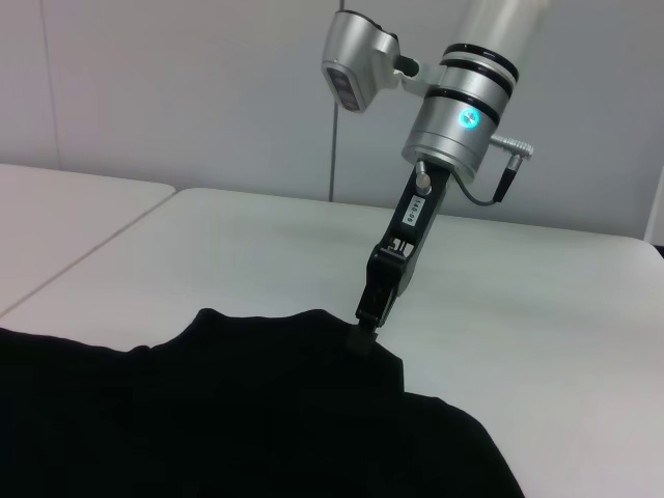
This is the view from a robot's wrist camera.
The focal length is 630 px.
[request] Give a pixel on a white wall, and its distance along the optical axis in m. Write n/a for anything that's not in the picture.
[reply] 187,83, 0.767 metres
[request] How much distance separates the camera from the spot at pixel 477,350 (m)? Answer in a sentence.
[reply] The camera is separated from the spot at pixel 477,350 by 0.490 metres.
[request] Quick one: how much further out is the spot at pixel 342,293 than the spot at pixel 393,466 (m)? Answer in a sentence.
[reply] The spot at pixel 342,293 is farther from the camera than the spot at pixel 393,466 by 0.208 metres.
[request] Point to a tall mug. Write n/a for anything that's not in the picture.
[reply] n/a
